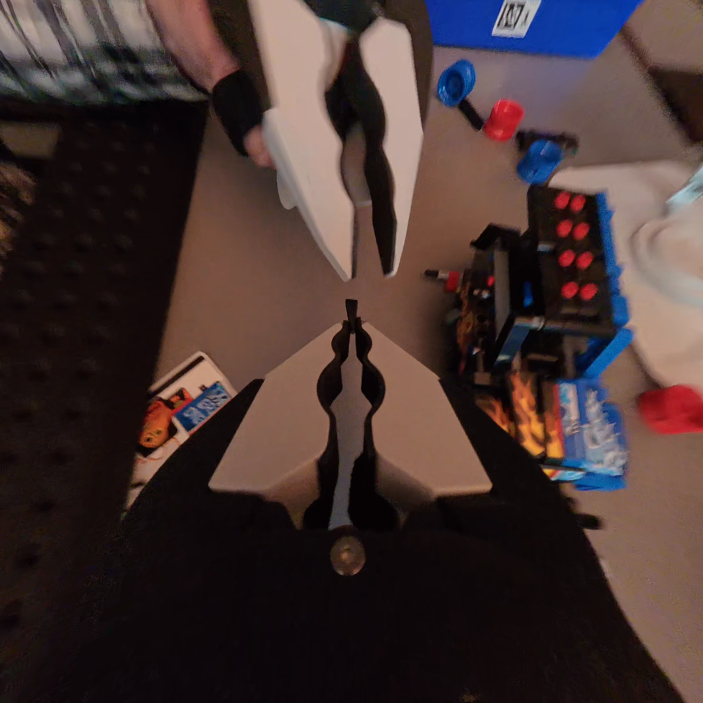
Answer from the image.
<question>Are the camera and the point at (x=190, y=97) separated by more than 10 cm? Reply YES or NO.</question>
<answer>YES</answer>
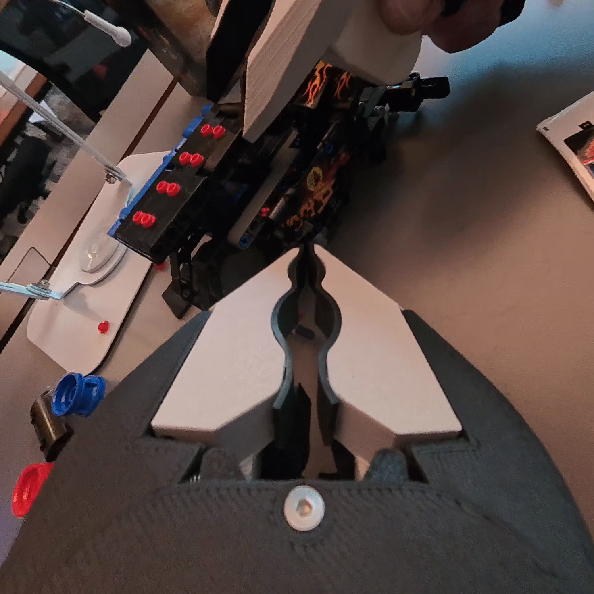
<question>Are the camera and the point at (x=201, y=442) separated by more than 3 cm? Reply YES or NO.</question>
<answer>YES</answer>
